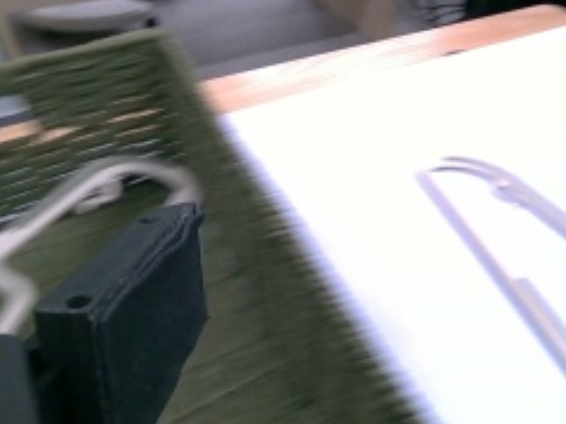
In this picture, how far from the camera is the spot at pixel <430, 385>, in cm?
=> I'd say 28.3 cm.
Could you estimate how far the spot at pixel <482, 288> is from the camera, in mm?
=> That's 328 mm.
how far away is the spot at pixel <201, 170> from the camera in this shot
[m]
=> Looks like 0.335 m.
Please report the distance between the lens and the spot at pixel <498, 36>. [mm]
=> The spot at pixel <498, 36> sits about 629 mm away.
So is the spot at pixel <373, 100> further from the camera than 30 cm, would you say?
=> Yes
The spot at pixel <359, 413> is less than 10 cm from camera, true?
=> No
